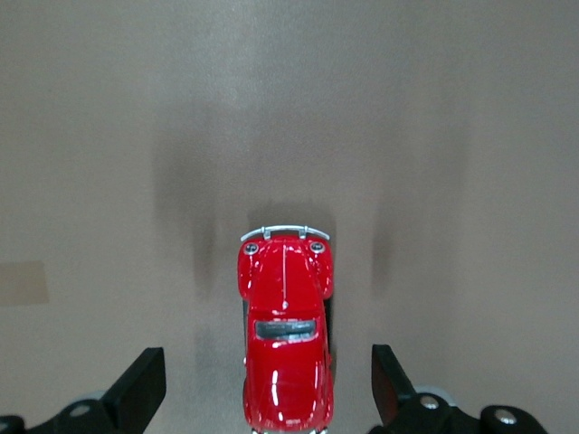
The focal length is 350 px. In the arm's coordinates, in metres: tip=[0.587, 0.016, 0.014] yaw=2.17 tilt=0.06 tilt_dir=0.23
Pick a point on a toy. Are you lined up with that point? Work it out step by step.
Toy: at (284, 325)
Spot straight below the gripper: (270, 353)
Offset right in the image: about 0.007 m
Offset up in the image: about 0.018 m
Image right, in the arm's axes = (cos(yaw), sin(yaw)) = (cos(2.17), sin(2.17)) = (-0.564, 0.826)
Image up, in the arm's axes = (-sin(yaw), cos(yaw)) = (-0.826, -0.564)
Move = offset right * image right + offset up * image up = 0.007 * (-0.564, 0.826) + 0.018 * (-0.826, -0.564) = (-0.019, -0.004) m
Target = tip + move = (0.587, 0.016) + (-0.019, -0.004) = (0.568, 0.012) m
Distance to move = sqrt((-0.019)^2 + (-0.004)^2) = 0.019 m
Lined up (within 0.02 m)? 0.019 < 0.02, so yes
